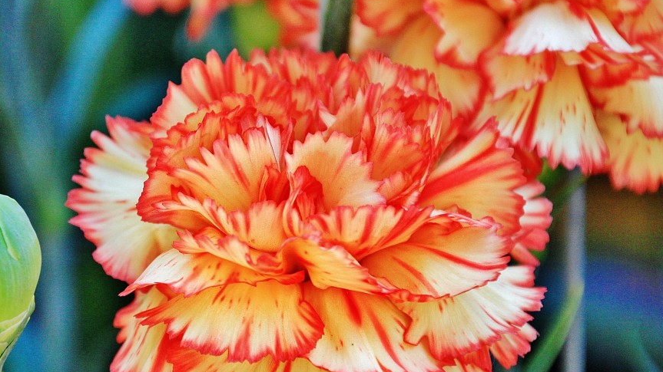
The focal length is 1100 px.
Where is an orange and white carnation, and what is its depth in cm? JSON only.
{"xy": [311, 242], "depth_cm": 14.2}
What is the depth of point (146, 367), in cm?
15.7
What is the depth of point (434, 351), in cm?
15.2
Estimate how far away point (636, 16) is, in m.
0.18
